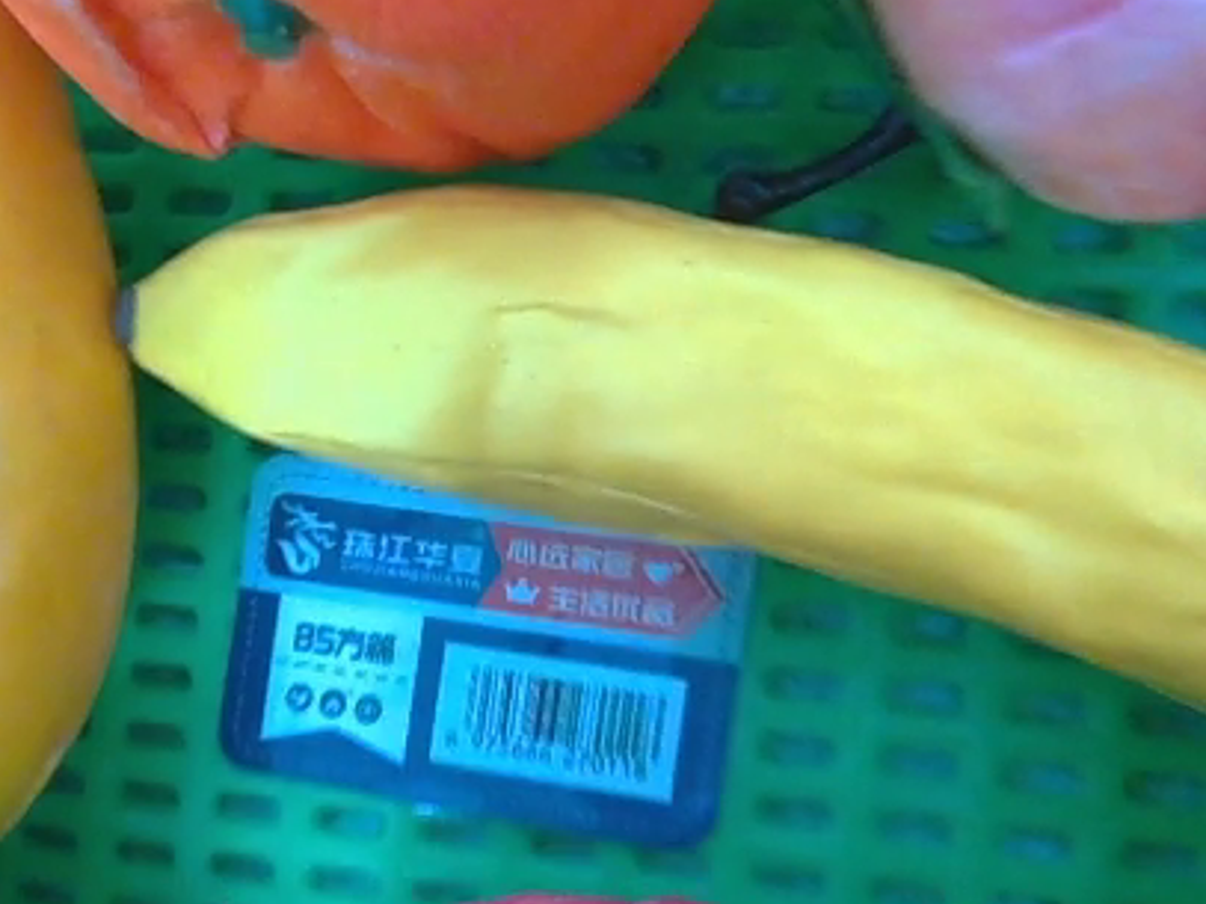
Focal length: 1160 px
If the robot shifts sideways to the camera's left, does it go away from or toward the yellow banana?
away from
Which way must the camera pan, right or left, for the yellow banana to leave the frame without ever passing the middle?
left
